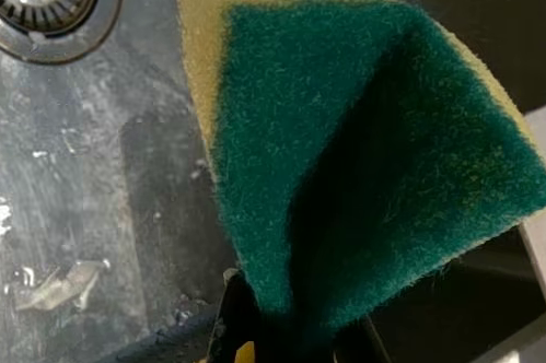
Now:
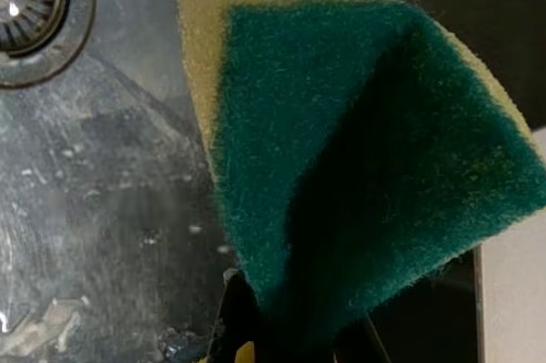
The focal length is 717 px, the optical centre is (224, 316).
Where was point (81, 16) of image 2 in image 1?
[109, 4]
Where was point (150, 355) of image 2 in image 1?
[164, 319]
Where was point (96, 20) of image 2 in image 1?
[123, 8]
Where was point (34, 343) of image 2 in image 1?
[58, 299]
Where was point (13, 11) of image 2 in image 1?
out of view
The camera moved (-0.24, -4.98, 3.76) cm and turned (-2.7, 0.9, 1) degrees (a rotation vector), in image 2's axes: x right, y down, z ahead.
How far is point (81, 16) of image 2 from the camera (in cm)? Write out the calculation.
Same point in image 1: (109, 4)
Lens distortion: small
With the camera's turn undone = (109, 4) rotated by (2.7, -0.9, -1) degrees = (89, -36)
Disparity in y = -36 - 16 = -52 px
Pixels from centre = -36 - 316 = -352 px
Depth = (focal length * move down - pixels from centre * move ahead) / disparity = (717 * (-4.98) - (-352) * 3.76) / (-52) = (-3570.66 - (-1323.52)) / (-52) = -2247.14 / (-52) = 43.2 cm
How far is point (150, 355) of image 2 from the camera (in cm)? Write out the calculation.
Same point in image 1: (164, 319)
Lens distortion: small
With the camera's turn undone = (164, 319) rotated by (2.7, -0.9, -1) degrees = (152, 286)
Disparity in y = 286 - 355 = -69 px
Pixels from centre = 286 - 316 = -30 px
Depth = (focal length * move down - pixels from centre * move ahead) / disparity = (717 * (-4.98) - (-30) * 3.76) / (-69) = (-3570.66 - (-112.8)) / (-69) = -3457.86 / (-69) = 50.1 cm
